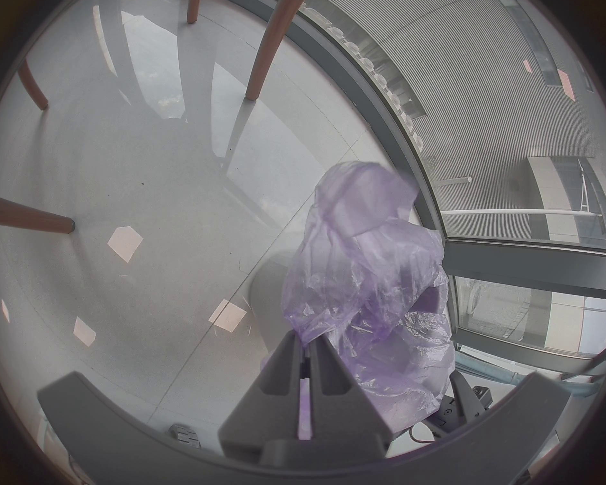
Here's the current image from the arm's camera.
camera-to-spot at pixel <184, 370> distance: 24 cm
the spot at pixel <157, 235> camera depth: 22 cm
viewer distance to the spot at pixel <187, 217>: 24 cm
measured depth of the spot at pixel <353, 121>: 40 cm
